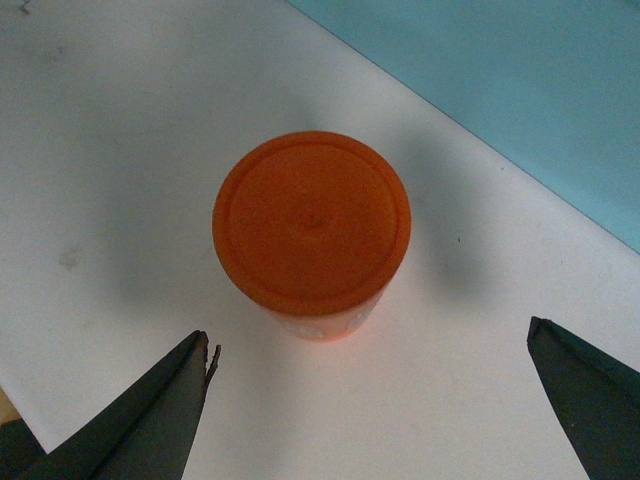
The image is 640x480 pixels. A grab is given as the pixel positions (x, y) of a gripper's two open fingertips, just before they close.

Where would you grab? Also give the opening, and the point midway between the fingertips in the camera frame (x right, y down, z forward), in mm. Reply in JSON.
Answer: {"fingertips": [[198, 260], [424, 245]], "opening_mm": 68, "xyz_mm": [-3, 2, 120]}

